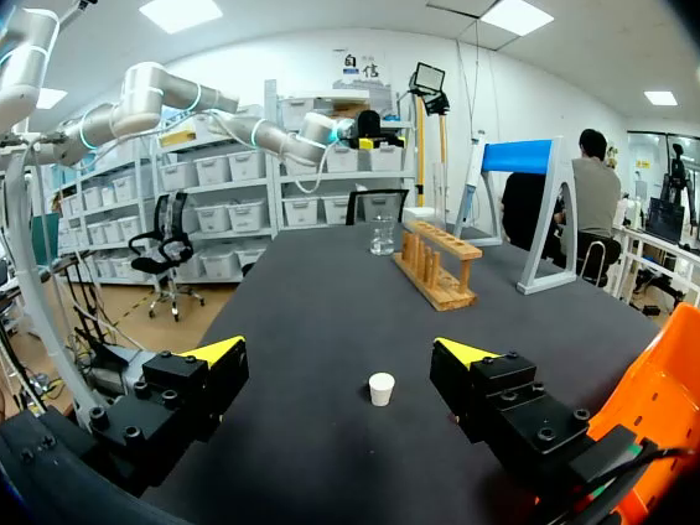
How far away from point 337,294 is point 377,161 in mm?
1798

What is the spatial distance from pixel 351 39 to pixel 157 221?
8.593ft

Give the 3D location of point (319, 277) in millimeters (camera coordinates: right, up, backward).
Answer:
(-59, -30, -497)

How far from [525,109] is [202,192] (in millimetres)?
3941

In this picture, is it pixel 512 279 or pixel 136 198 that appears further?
pixel 136 198

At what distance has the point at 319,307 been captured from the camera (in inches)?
15.16

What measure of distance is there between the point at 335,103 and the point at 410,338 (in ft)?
7.527

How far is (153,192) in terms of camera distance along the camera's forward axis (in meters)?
2.057

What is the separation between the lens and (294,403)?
211 millimetres

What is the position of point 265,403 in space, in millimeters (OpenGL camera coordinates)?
(-76, -131, -208)

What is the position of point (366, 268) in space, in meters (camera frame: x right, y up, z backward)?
(0.033, -0.011, -0.539)

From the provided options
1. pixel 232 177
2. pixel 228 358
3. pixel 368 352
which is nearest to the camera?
pixel 228 358

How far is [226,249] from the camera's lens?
7.330 ft

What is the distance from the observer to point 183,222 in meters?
2.002

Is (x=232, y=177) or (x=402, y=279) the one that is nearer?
(x=402, y=279)

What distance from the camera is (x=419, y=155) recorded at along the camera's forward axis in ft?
6.202

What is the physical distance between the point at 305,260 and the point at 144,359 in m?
0.869

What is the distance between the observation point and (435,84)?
1.643m

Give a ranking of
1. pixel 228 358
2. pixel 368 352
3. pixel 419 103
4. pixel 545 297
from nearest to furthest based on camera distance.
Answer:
pixel 228 358 < pixel 368 352 < pixel 545 297 < pixel 419 103

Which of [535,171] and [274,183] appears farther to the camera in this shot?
[274,183]

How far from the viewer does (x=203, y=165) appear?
1.837 meters

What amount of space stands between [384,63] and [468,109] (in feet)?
3.437

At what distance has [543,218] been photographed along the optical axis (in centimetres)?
34.2
